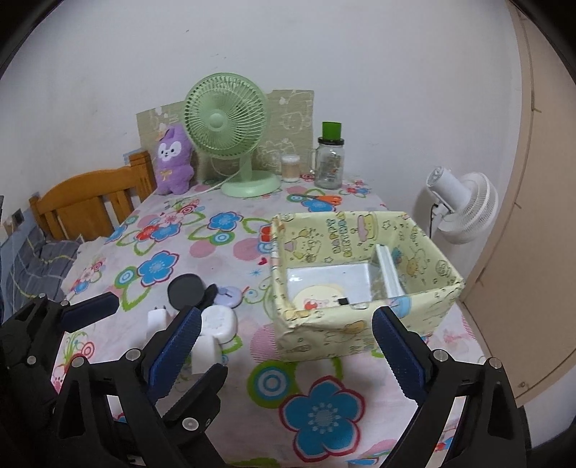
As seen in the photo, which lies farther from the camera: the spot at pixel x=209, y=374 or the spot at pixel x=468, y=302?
the spot at pixel x=468, y=302
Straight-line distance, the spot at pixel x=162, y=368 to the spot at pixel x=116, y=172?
84.8 cm
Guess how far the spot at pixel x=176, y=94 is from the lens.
51.6 cm
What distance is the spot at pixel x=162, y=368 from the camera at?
6.5 cm
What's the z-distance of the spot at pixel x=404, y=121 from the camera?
59.5 cm
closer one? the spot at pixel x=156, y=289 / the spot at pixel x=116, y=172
the spot at pixel x=156, y=289
